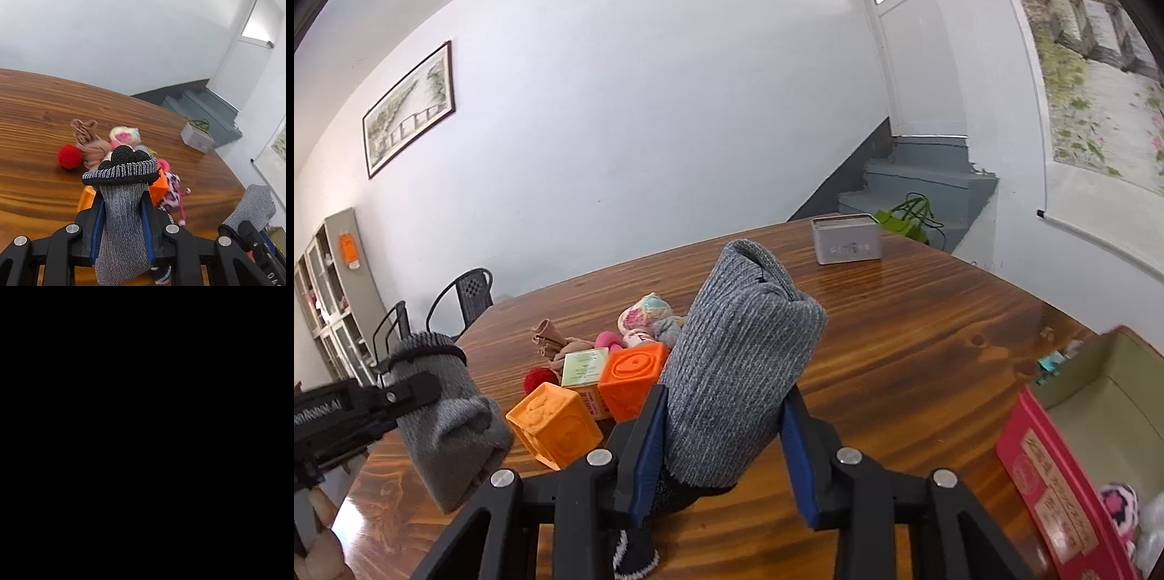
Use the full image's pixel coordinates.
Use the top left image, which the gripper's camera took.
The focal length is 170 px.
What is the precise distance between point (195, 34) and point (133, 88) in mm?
1021

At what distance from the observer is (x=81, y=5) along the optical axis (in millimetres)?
1234

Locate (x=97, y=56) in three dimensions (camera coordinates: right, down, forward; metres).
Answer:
(-0.450, -0.916, 1.613)

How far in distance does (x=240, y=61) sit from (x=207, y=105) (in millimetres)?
739

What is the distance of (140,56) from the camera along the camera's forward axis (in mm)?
1740

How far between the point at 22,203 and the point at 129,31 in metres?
1.84

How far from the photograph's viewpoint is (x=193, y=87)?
2122 mm

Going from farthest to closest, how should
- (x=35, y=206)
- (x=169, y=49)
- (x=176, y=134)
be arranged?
(x=169, y=49) → (x=176, y=134) → (x=35, y=206)

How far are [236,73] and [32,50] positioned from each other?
2.28 metres

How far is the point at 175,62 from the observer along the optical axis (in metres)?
1.87

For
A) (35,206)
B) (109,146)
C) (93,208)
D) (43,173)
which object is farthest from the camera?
(109,146)

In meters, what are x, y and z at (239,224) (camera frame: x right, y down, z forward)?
(0.124, 0.099, 0.175)

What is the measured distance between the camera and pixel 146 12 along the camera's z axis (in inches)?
56.88

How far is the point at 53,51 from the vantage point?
1432 mm

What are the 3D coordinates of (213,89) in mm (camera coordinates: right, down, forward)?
(925, -696, 2063)

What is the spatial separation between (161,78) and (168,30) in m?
0.60

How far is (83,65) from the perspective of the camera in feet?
5.31

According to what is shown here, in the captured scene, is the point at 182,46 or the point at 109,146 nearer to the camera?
the point at 109,146

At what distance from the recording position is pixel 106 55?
1633 millimetres

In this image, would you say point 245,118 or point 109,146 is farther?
point 245,118

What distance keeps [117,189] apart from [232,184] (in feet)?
1.80

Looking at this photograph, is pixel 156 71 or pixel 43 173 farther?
pixel 156 71

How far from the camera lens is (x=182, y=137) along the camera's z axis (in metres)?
0.63
